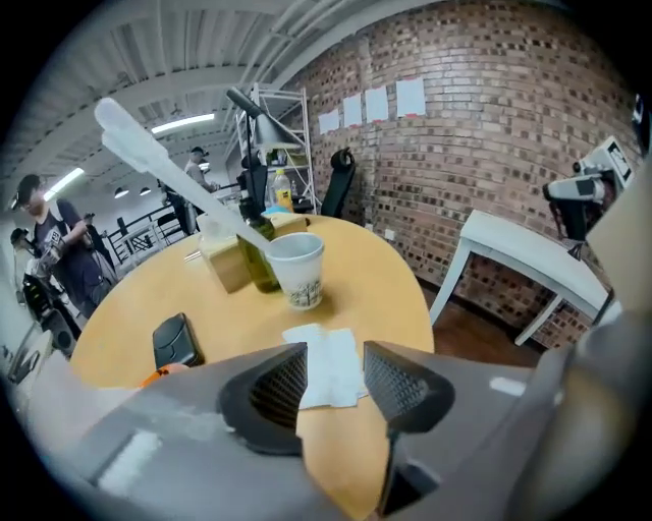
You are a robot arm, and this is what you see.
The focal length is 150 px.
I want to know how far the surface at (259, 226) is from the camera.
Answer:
20.6 cm
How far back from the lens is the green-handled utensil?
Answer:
Not found
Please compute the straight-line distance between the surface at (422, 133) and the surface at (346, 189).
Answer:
69.3 cm
